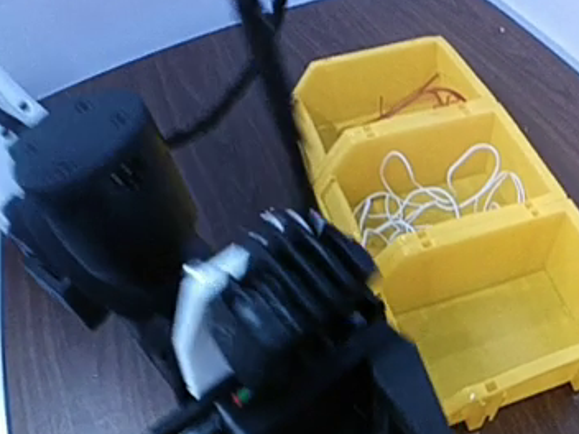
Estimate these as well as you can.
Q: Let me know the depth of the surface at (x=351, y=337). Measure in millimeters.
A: 194
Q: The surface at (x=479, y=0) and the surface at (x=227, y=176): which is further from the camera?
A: surface at (x=479, y=0)
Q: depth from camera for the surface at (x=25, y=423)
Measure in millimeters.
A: 416
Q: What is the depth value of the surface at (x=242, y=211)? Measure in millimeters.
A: 532
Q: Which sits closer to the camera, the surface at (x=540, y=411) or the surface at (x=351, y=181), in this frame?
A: surface at (x=540, y=411)
